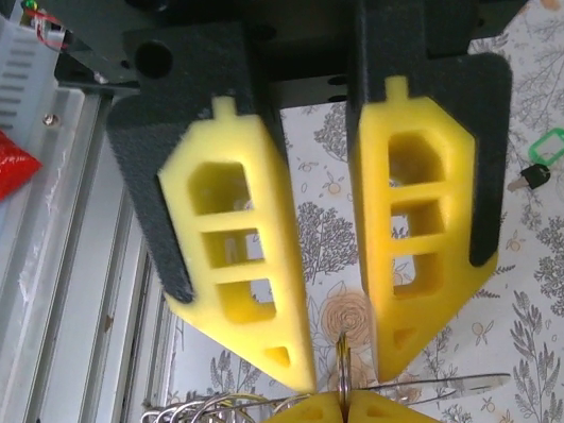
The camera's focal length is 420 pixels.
What direction should the gripper shift laterally to get farther from the green-headed key at pixel <546, 148>?
[A] right
[B] left
[B]
Up or down: where is the green-headed key at pixel <546, 148> in the image relative to the flat metal blade at pixel <463, 383>?
[A] up
[B] down
[A]
Based on this photo, does the end effector appear left of the flat metal blade at pixel <463, 383>?
[A] No
[B] Yes
[B]
